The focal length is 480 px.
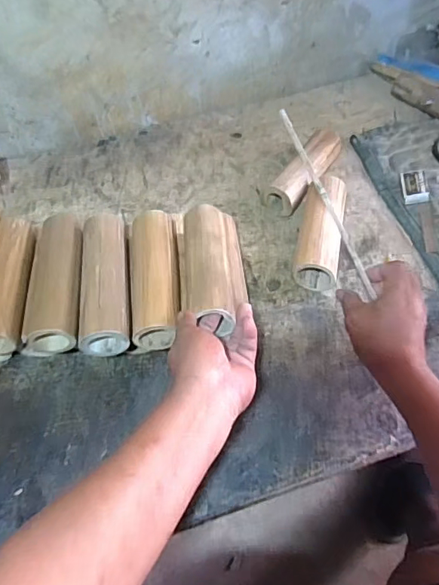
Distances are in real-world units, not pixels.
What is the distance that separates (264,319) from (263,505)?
0.536 m

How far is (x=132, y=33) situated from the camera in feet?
2.507

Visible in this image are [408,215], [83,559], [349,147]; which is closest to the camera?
[83,559]

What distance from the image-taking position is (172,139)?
0.875 metres

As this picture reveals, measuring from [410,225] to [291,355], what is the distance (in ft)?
0.959

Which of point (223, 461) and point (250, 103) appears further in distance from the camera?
point (250, 103)

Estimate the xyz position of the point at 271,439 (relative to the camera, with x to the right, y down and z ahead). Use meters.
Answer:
(0.060, 0.169, 0.552)

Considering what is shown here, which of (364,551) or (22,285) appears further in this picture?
(364,551)

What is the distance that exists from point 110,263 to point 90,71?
41.0cm

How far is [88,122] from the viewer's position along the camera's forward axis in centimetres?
86.8

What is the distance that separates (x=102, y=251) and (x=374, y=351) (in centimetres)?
33.2

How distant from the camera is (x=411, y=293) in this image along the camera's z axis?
0.499 m

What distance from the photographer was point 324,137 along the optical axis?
778mm

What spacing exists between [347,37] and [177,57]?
1.096 ft

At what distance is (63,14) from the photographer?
28.11 inches

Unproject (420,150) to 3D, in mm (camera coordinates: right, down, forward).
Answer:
(341, -241, 811)

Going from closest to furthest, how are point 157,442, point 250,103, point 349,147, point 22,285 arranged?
point 157,442, point 22,285, point 349,147, point 250,103

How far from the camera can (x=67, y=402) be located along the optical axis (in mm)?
588

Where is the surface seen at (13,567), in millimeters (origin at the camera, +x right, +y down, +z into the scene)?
(-134, 179, 313)

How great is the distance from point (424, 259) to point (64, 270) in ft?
1.623

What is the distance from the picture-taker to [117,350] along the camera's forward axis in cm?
55.5

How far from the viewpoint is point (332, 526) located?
3.239 feet
